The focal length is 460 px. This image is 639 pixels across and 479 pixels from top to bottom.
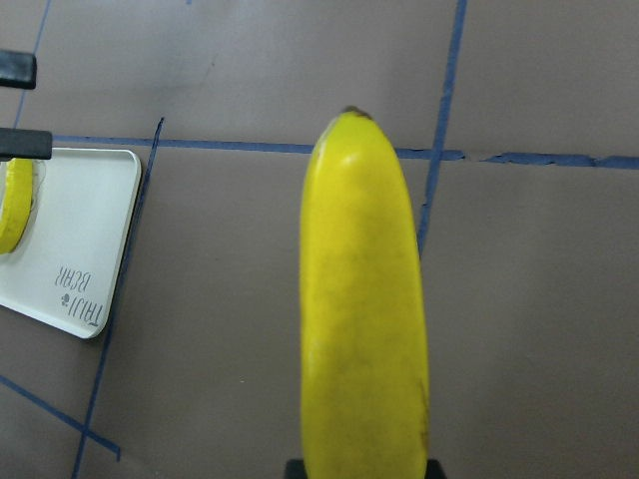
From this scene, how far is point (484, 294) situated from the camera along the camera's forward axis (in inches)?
15.44

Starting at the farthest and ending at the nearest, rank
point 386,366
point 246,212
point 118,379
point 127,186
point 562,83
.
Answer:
point 127,186, point 118,379, point 246,212, point 562,83, point 386,366

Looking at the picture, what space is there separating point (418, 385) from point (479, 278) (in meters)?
0.29

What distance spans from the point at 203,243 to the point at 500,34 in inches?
15.41

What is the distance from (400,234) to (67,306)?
68.1 centimetres

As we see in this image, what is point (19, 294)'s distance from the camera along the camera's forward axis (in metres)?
0.74

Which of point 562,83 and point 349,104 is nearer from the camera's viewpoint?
point 562,83

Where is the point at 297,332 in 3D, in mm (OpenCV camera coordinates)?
(-24, 98, 477)

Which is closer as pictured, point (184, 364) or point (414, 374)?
point (414, 374)

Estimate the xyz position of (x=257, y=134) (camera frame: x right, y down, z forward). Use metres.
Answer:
(-0.076, -0.124, 0.551)

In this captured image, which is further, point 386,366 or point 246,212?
point 246,212

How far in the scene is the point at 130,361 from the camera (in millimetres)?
591

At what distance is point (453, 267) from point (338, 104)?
0.714ft

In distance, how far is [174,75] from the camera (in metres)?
0.65

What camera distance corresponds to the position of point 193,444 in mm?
519

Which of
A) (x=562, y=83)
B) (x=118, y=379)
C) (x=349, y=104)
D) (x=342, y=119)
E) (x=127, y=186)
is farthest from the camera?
(x=127, y=186)

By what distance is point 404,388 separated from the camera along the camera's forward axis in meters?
0.12

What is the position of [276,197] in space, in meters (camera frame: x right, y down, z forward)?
(-0.050, -0.046, 0.520)

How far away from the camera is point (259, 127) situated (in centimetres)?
55.2

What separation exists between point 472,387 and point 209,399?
291 millimetres

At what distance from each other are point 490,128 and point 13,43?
0.96m

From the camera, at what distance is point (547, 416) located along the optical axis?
35.4 cm

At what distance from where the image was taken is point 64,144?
2.489 ft
